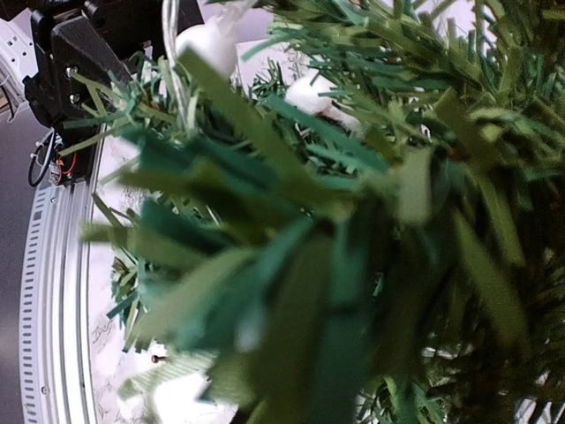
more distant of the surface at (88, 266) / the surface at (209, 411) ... surface at (88, 266)
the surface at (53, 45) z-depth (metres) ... 0.11
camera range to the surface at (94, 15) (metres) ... 0.12
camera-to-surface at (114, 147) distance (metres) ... 0.42
